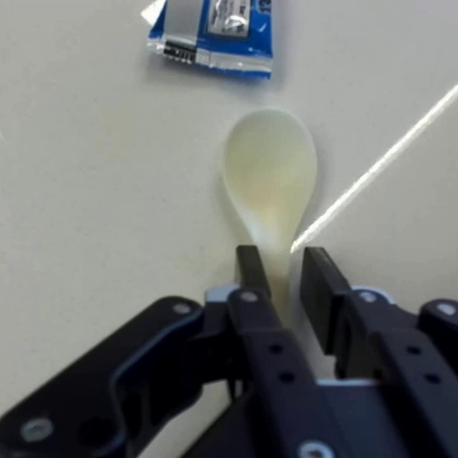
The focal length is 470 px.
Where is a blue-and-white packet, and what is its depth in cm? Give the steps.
Pixel: (210, 34)
Edges: (148, 39), (271, 39)
Size in the image = 271 - 148 = 123 px
Real size ≈ 4.9 cm
Distance = focal length · real size / size in the image = 470 · 4.9 / 123 = 18.7 cm
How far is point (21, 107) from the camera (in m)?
0.18
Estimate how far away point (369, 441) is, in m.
0.08
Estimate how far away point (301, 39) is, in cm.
19.9
